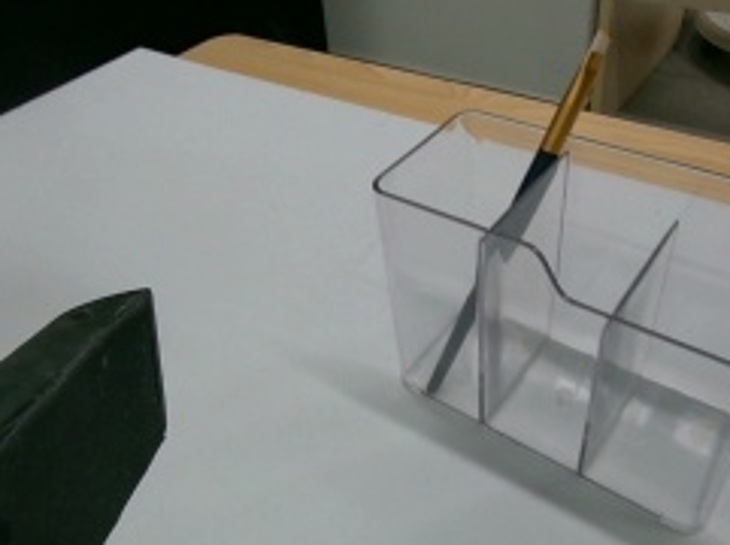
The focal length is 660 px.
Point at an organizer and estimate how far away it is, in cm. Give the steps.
Position in the image: (595, 277)
Opposite edges: (503, 435), (629, 153)
Size in pixels = √((629 - 503)² + (435 - 153)²) = 309 px
True size ≈ 11.2 cm
Distance from the camera = focal length · true size / size in pixels = 660 · 11.2 / 309 = 23.9 cm
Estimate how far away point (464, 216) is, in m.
0.26
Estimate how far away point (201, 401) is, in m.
0.28
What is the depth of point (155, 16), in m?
1.35
